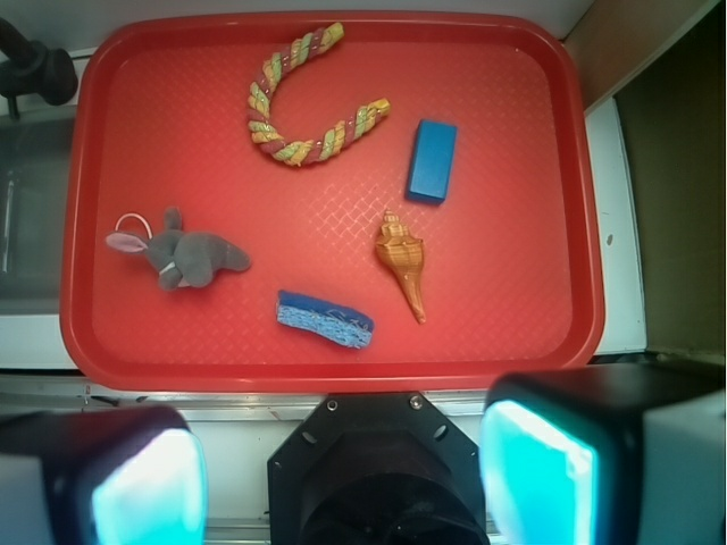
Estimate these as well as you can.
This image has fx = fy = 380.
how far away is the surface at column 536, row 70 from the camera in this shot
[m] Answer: Roughly 0.309 metres.
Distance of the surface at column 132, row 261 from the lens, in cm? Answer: That's 28.7 centimetres.
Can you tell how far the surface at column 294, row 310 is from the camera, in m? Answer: It's roughly 0.262 metres from the lens.
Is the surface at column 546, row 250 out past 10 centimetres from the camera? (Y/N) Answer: Y
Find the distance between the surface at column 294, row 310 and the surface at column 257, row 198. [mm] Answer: About 96 millimetres.
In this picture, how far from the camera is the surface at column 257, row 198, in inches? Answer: I'd estimate 11.5 inches.
